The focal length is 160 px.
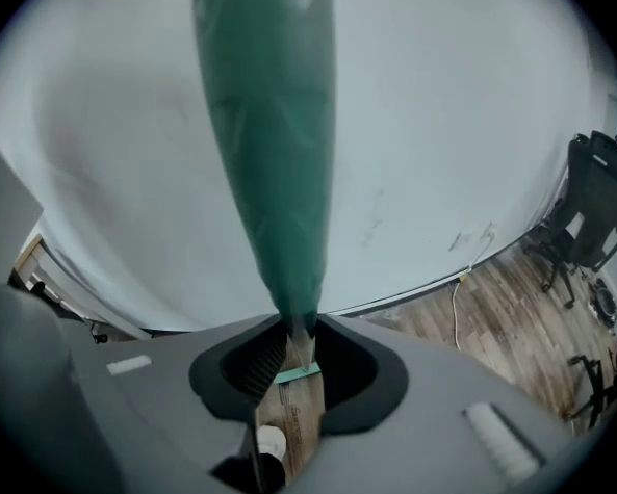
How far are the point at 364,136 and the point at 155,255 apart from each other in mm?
445

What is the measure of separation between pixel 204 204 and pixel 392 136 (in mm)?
306

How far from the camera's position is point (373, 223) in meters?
0.30

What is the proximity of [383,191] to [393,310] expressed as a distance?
0.58 metres

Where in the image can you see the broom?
[270, 154]

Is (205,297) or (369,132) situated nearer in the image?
(369,132)

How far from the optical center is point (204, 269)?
0.31 metres

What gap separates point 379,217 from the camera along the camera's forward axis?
297 millimetres

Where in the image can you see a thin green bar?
(298, 372)

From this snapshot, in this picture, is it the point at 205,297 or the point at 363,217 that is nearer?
the point at 363,217

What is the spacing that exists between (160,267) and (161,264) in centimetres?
1.5

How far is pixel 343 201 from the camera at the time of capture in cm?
25.7

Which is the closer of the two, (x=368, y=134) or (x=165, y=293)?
(x=368, y=134)

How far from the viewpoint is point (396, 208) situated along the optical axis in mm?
288

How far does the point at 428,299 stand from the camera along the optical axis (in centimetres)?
65.3

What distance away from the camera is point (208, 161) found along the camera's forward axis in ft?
0.57

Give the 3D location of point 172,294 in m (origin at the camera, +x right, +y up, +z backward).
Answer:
(-0.391, -0.144, -0.358)

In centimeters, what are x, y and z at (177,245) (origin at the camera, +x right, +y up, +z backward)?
(-25.4, -0.1, -25.1)

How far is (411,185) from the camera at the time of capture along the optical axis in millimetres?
253

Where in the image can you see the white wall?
[440,134]
